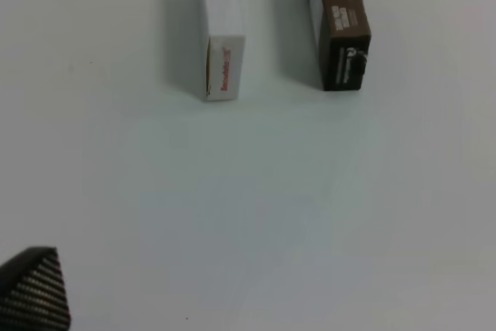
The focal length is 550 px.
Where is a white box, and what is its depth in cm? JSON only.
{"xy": [223, 30], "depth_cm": 42.2}
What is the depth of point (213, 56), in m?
0.43
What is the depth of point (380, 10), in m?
0.55
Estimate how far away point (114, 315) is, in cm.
35.9
